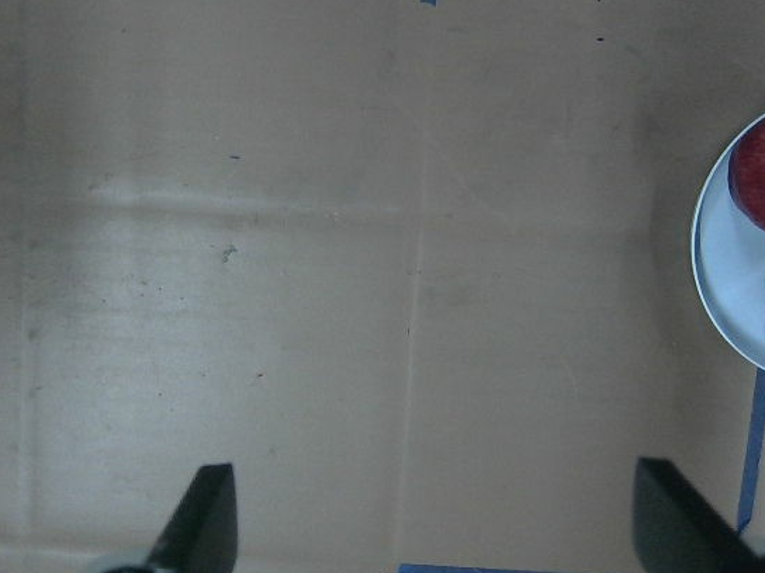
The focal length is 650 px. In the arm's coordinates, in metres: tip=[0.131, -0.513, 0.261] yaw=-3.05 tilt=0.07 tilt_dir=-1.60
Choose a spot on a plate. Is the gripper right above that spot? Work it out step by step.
Plate: at (737, 259)
Where the gripper would land: (402, 321)
Offset right in the image ≈ 0.208 m
Offset up in the image ≈ 0.035 m
Image right, in the arm's axes = (cos(yaw), sin(yaw)) = (cos(-3.05), sin(-3.05)) = (-0.996, -0.091)
Image up, in the arm's axes = (-sin(yaw), cos(yaw)) = (0.091, -0.996)
Move = offset right · image right + offset up · image up = 0.208 · (-0.996, -0.091) + 0.035 · (0.091, -0.996) = (-0.204, -0.054) m
New position = tip + move = (0.131, -0.513) + (-0.204, -0.054) = (-0.073, -0.567) m
Distance to move = √((-0.204)² + (-0.054)²) = 0.211 m
Lined up (within 0.02 m)? 0.211 ≥ 0.02, so no
